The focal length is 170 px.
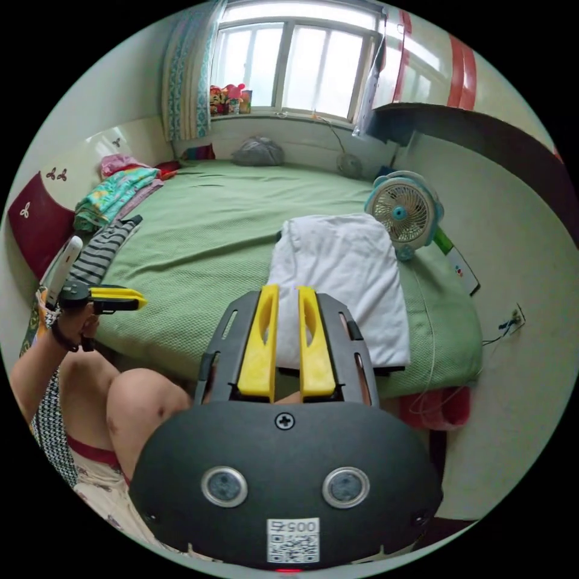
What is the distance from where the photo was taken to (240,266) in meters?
0.47

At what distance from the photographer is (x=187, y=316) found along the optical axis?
0.36m

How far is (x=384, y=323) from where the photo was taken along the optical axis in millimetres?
300

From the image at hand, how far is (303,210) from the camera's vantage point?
69.2cm

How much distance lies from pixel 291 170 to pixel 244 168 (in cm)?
37.3

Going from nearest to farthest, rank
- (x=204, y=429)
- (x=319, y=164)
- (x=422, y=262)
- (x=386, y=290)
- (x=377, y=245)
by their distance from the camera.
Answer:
(x=204, y=429) < (x=386, y=290) < (x=377, y=245) < (x=422, y=262) < (x=319, y=164)

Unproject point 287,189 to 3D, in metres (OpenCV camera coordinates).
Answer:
(-0.004, -0.586, 0.870)

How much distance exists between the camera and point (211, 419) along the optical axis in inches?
1.71

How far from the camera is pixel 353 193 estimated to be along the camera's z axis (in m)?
0.94

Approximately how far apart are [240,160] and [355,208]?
1.08 metres

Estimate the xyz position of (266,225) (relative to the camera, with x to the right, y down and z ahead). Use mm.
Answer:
(-81, -247, 601)

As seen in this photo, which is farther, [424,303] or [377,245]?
[424,303]

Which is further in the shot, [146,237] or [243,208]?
[243,208]

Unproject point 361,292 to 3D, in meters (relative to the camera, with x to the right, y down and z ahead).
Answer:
(0.142, 0.001, 0.313)

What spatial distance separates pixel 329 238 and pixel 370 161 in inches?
60.23

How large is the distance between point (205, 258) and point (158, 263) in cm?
16.9

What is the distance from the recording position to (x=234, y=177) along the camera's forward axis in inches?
37.54

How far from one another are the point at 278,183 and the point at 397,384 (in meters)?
1.14

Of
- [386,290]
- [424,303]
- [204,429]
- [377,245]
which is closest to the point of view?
[204,429]

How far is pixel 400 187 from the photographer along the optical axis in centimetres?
46.2

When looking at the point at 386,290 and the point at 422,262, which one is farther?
the point at 422,262

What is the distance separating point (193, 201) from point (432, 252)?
1.22m

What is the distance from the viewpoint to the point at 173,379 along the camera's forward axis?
0.37 meters
